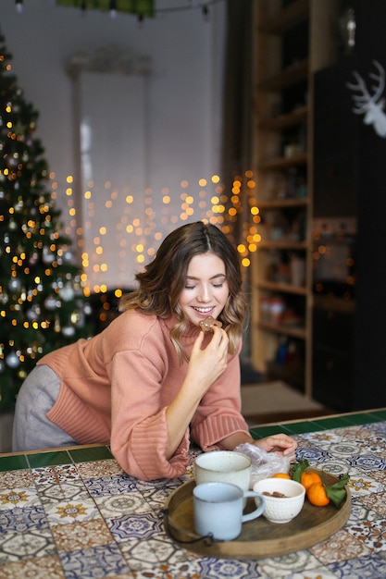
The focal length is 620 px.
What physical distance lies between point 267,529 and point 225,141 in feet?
15.6

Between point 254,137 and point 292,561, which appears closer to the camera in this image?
point 292,561

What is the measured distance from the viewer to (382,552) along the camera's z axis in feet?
3.47

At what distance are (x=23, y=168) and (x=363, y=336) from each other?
2.22 m

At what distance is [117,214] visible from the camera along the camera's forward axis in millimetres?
5410

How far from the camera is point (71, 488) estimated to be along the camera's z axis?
132 cm

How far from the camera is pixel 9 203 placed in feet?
10.1

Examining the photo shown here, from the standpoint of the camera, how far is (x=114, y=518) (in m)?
1.18

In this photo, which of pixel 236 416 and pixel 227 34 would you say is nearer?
pixel 236 416

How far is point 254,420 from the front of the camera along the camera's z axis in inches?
155

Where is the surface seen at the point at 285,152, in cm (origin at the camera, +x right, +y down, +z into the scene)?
(75, -111, 503)

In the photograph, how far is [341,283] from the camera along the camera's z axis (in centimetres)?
402

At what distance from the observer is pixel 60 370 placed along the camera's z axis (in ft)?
6.09

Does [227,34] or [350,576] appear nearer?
[350,576]

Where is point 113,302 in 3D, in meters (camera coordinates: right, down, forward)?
(-0.59, 0.10, 4.62)

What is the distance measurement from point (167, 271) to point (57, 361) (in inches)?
20.9

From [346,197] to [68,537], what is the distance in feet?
10.6

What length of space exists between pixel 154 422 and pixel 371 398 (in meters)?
2.69

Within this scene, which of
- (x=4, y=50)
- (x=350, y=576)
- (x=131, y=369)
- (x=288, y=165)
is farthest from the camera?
(x=288, y=165)

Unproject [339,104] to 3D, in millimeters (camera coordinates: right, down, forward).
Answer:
(939, -1186, 3988)

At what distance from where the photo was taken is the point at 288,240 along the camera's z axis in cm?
498

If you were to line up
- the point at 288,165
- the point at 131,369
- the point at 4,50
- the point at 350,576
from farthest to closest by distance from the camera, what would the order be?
1. the point at 288,165
2. the point at 4,50
3. the point at 131,369
4. the point at 350,576

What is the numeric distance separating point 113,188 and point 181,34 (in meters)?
1.58
